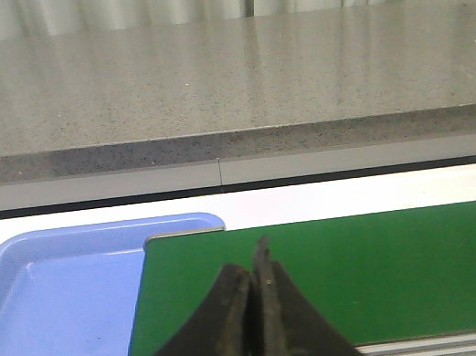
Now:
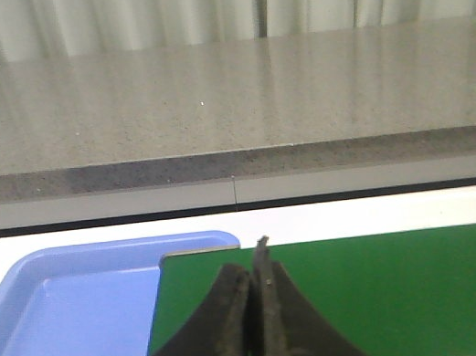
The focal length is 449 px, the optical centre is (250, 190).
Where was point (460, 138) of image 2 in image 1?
[443, 119]
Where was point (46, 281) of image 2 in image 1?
[30, 264]
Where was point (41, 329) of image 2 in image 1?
[25, 312]
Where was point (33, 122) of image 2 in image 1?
[14, 104]
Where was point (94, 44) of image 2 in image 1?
[76, 23]
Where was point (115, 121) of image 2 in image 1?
[98, 103]
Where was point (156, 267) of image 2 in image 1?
[140, 250]
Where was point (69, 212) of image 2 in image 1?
[53, 195]
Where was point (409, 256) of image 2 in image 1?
[391, 235]
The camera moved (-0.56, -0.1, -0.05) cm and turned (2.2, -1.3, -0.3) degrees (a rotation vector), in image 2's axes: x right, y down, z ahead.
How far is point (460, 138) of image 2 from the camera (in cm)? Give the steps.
Same point in image 1: (443, 119)
Lens distortion: small
Without the rotation = (443, 119) rotated by (-2.2, 1.3, 0.3) degrees = (454, 137)
Shift in x = 454 − 460 = -6 px, too small to triangulate
Estimated depth ≈ 58.1 cm
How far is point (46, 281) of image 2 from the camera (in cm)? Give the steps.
Same point in image 1: (30, 264)
Lens distortion: small
Without the rotation = (30, 264) rotated by (-2.2, 1.3, 0.3) degrees = (41, 280)
Shift in x = 41 − 46 = -5 px, too small to triangulate
Estimated depth ≈ 51.7 cm
